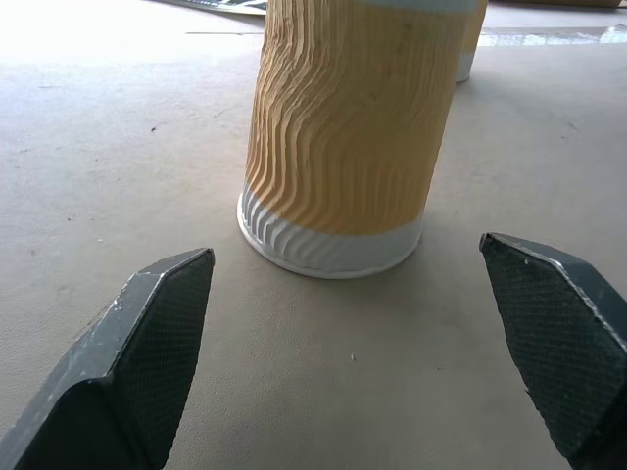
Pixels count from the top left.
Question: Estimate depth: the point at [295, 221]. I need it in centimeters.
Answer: 12.7 centimeters

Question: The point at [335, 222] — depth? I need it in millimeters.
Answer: 125 millimeters

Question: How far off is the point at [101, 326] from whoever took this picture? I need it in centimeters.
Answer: 6.4 centimeters

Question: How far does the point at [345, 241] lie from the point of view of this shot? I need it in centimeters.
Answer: 12.9 centimeters

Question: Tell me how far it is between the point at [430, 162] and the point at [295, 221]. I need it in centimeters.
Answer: 4.8 centimeters

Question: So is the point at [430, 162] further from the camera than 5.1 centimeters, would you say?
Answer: yep

